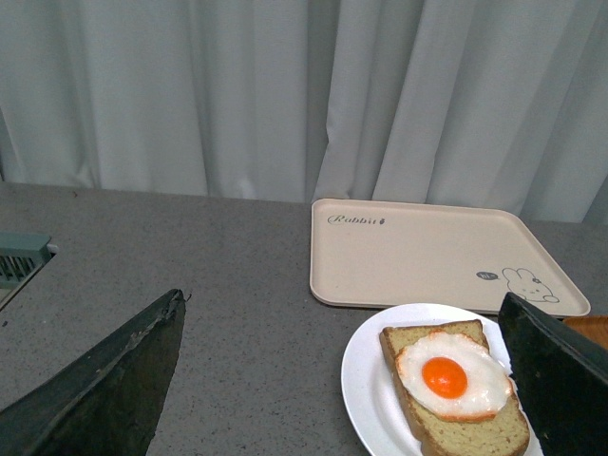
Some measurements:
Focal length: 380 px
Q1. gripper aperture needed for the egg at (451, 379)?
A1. 9.4cm.

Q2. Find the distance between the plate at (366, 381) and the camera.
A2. 37.3cm.

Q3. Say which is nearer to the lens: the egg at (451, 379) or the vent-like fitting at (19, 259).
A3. The egg.

